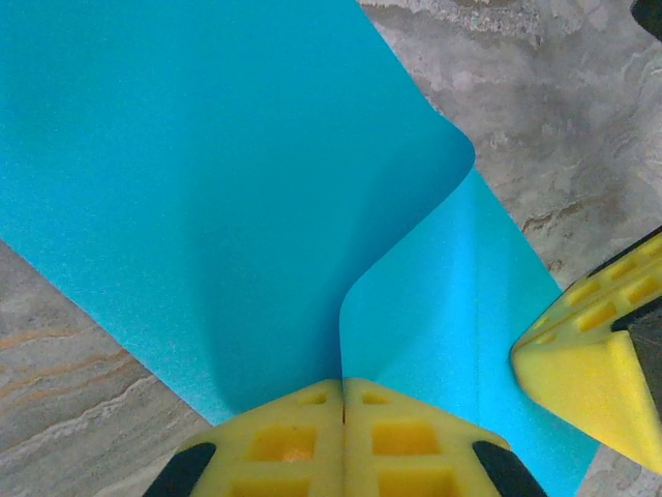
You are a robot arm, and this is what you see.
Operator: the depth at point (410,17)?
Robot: It's about 11.5 centimetres away.
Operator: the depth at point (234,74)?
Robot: It's about 9.1 centimetres away.
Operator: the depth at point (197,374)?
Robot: It's about 8.7 centimetres away.
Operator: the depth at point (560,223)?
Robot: It's about 13.5 centimetres away.
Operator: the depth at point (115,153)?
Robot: It's about 8.0 centimetres away.
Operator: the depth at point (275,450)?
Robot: It's about 7.1 centimetres away.
